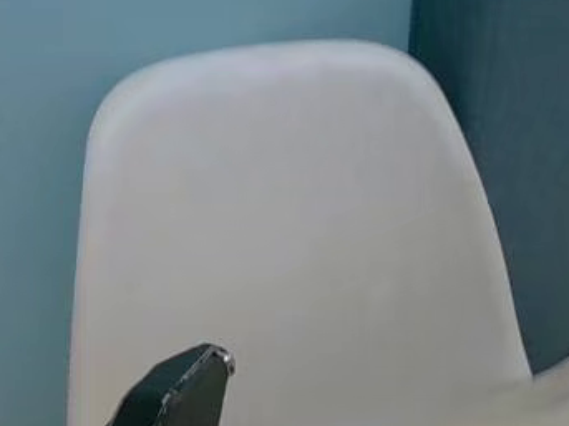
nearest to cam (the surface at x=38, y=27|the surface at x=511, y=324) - the surface at x=38, y=27
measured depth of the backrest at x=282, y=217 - 49.0 centimetres
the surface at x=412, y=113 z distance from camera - 50.0 centimetres
